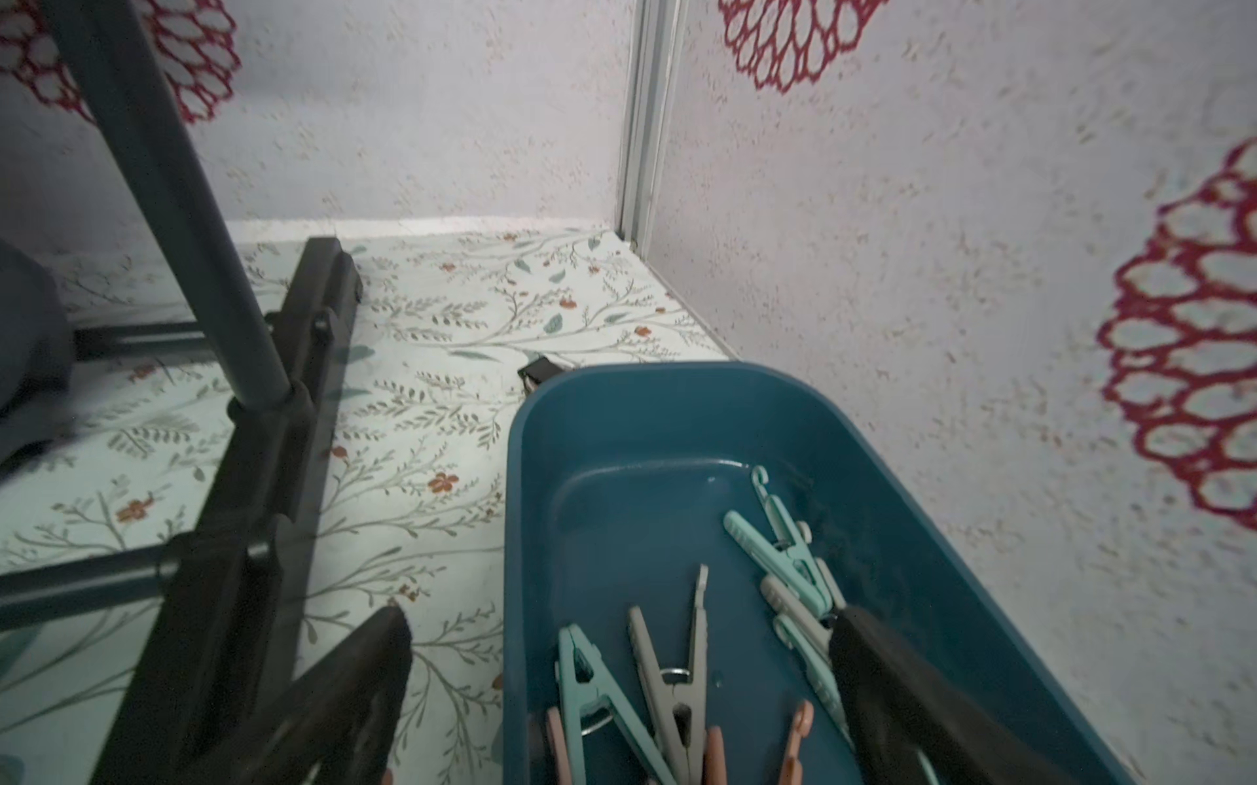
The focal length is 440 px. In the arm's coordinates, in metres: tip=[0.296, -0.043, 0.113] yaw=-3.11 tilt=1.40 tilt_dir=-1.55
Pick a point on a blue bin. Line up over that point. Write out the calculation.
Blue bin: at (639, 445)
Where the gripper would land: (604, 779)
Gap right in the image: about 0.013 m
Gap up in the image: about 0.139 m
Image right, in the arm's axes = (cos(yaw), sin(yaw)) = (cos(-3.11), sin(-3.11)) = (-1.000, -0.032)
Image up, in the arm's axes = (-sin(yaw), cos(yaw)) = (0.032, -1.000)
Move = gap right * image right + gap up * image up = 0.013 * (-1.000, -0.032) + 0.139 * (0.032, -1.000) = (-0.009, -0.139) m
Target = tip + move = (0.296, -0.043) + (-0.009, -0.139) = (0.287, -0.182) m
Distance to move = sqrt((-0.009)^2 + (-0.139)^2) = 0.139 m
Lined up before moving (within 0.02 m)? 0.139 >= 0.02, so no
